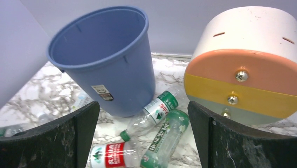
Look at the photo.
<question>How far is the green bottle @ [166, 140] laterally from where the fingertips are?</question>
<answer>49 millimeters to the right</answer>
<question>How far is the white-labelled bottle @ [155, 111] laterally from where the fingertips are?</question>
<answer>27 millimeters to the right</answer>
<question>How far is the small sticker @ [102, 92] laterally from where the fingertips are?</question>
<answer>103 millimeters to the left</answer>
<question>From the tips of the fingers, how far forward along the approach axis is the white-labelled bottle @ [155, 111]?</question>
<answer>138 millimeters</answer>
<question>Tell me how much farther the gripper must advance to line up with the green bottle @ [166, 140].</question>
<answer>53 millimeters</answer>
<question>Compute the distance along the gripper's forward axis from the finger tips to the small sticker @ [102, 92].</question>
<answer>135 millimeters</answer>
